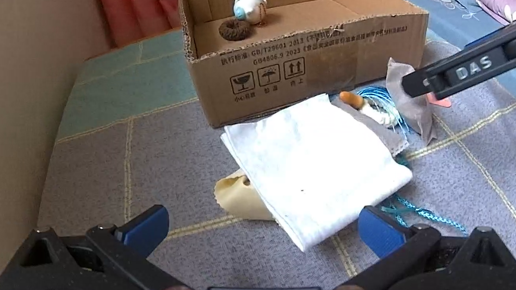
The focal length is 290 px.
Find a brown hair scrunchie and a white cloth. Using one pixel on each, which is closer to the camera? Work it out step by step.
Brown hair scrunchie: at (233, 28), depth: about 38.7 cm
White cloth: at (314, 164), depth: about 19.3 cm
Comparison: 19.3 < 38.7
Closer to the camera: white cloth
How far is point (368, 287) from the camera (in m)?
0.061
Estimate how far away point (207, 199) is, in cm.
22.3
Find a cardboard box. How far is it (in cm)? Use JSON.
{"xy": [331, 32], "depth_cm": 24.0}
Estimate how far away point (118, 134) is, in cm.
28.7
